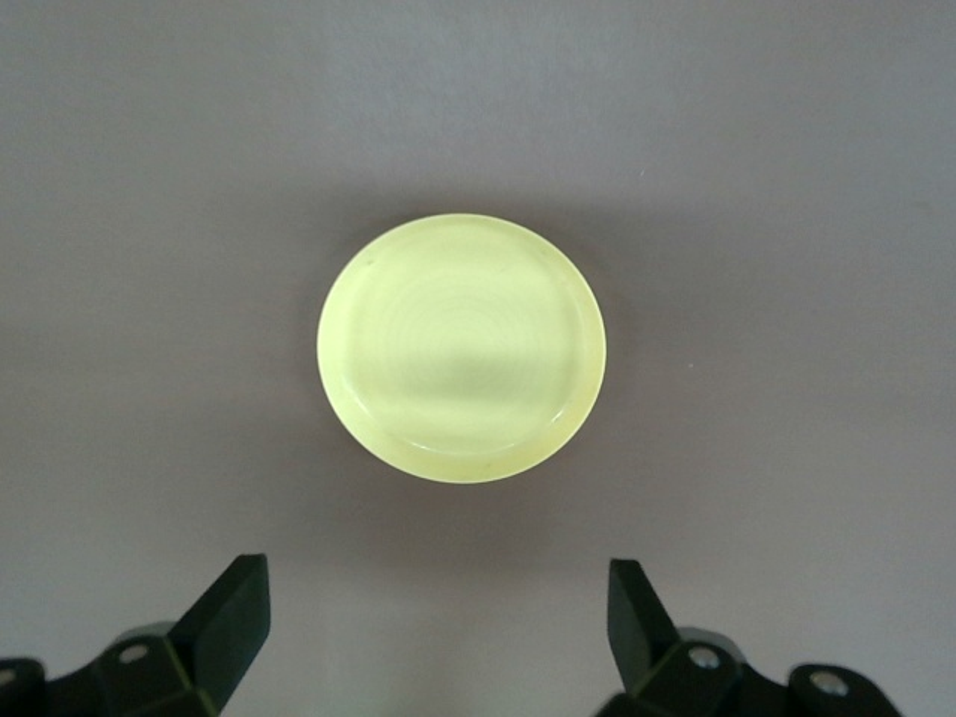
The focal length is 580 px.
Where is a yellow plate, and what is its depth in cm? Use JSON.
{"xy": [463, 327], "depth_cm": 38.4}
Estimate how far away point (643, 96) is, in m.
0.335
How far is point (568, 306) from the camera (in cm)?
37.8
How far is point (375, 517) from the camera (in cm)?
43.8
